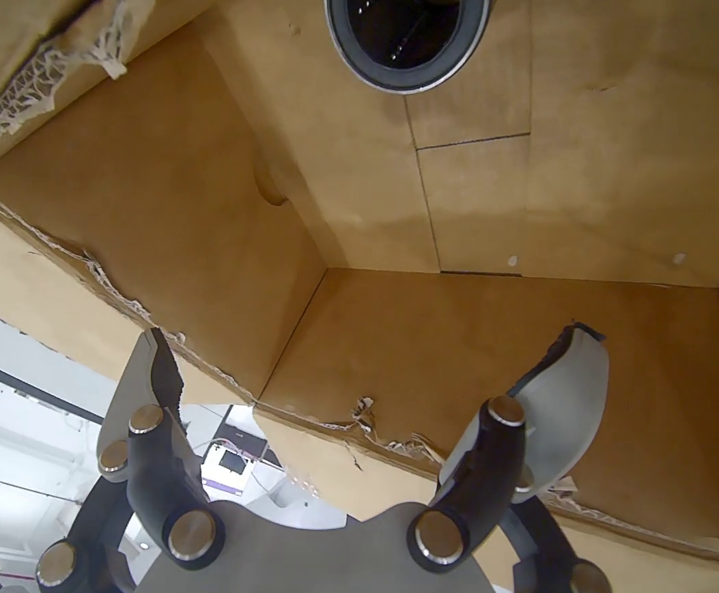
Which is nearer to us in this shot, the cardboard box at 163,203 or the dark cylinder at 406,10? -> dark cylinder
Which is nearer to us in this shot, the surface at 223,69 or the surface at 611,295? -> surface at 223,69
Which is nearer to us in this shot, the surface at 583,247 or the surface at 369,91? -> surface at 369,91
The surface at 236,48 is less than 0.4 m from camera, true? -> Yes.
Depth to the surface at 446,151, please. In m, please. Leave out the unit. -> 0.196
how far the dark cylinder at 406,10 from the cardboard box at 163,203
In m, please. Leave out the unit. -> 0.155
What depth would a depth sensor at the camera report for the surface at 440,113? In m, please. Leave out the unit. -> 0.178
